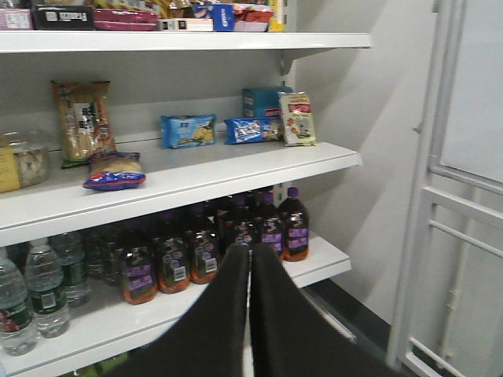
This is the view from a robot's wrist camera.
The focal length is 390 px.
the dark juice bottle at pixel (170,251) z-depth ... 91 centimeters.
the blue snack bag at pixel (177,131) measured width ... 9 centimeters.
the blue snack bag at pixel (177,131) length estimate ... 15 centimeters.
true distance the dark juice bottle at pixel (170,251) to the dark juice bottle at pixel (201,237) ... 8 centimeters.
